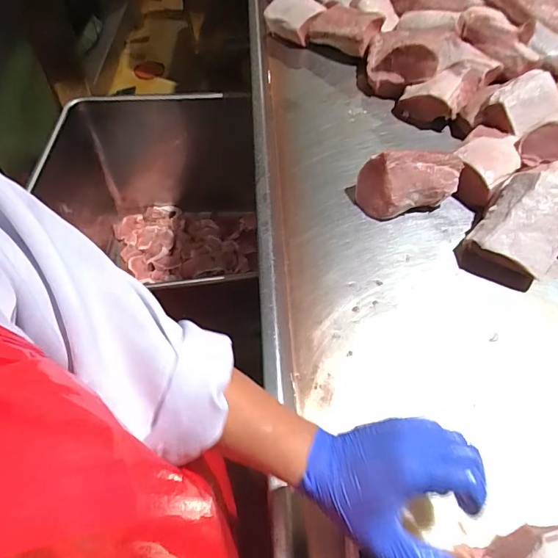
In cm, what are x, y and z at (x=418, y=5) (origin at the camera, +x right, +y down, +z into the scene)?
(34.6, -67.6, 105.5)

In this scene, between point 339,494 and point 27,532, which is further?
point 339,494

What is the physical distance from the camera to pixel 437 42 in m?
0.892

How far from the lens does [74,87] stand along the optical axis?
6.651 feet

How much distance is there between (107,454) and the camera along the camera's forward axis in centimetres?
23.2

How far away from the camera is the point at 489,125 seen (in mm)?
857

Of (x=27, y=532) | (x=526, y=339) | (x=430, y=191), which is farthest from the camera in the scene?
(x=430, y=191)

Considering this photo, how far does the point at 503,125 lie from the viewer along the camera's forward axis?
84.1 cm

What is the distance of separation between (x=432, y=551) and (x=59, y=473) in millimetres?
261

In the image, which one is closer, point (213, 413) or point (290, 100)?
point (213, 413)

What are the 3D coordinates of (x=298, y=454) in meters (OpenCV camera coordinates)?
(0.015, 0.138, 0.337)

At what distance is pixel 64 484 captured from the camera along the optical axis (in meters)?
0.199

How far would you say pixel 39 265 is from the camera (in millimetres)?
283

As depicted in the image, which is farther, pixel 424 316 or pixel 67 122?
pixel 67 122

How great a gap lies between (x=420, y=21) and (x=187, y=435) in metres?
1.088

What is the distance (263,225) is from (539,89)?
23.84 inches

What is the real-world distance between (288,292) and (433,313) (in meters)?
0.233

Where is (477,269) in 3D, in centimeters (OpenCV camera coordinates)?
(33.4, -1.5, 71.7)

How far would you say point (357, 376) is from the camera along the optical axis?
0.627 meters

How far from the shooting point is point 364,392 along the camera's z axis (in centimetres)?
61.4

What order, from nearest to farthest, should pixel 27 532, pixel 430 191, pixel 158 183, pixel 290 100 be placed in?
1. pixel 27 532
2. pixel 430 191
3. pixel 290 100
4. pixel 158 183

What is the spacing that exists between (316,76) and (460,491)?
3.246 feet

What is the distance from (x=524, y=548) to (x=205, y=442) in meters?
0.250
